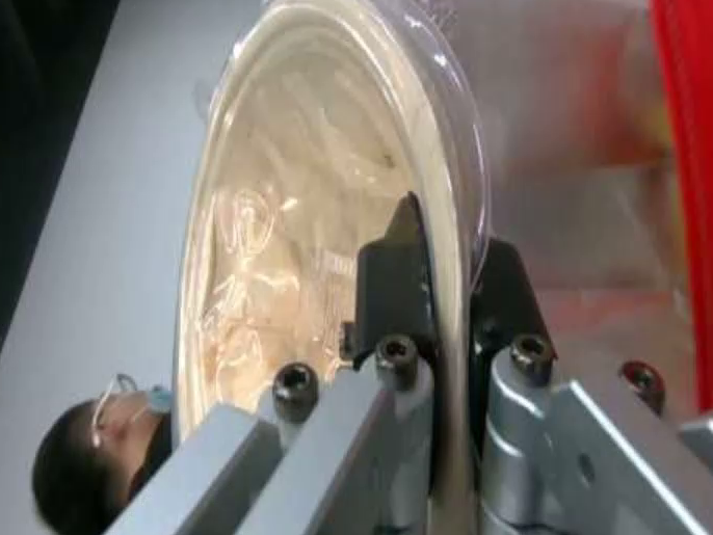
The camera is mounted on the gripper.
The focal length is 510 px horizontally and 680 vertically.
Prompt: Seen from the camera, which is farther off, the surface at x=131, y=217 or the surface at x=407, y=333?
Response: the surface at x=131, y=217

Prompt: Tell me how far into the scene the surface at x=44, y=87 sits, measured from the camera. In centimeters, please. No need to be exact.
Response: 428 centimetres

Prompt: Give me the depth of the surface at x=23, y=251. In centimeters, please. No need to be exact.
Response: 380 centimetres

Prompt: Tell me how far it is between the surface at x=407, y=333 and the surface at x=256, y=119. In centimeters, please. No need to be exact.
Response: 11 centimetres

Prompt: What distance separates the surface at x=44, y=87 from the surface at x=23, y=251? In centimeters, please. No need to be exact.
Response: 116 centimetres

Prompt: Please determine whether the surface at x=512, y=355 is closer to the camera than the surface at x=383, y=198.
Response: yes

